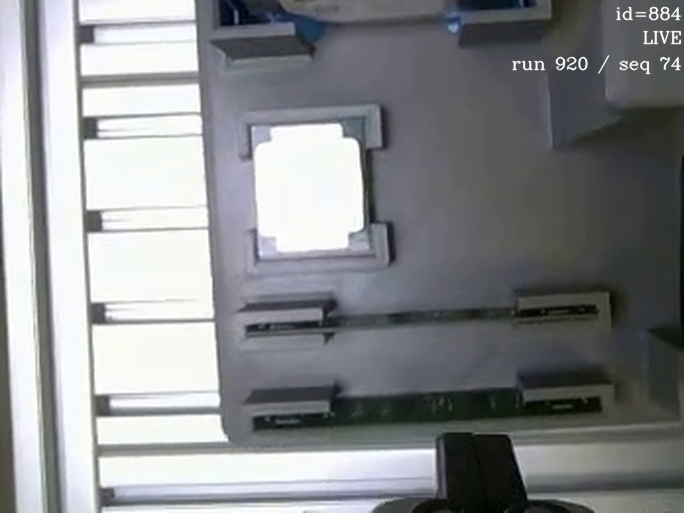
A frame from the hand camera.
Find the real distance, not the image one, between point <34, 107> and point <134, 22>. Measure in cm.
5.7 centimeters
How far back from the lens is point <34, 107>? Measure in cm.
34.3 centimeters
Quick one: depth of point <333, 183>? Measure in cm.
30.7 centimeters
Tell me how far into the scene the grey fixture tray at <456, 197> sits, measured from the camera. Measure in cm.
31.5 centimeters
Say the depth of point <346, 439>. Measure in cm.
33.7 centimeters
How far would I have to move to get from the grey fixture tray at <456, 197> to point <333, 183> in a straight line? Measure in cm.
5.1 centimeters
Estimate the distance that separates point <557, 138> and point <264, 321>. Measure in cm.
13.5 centimeters
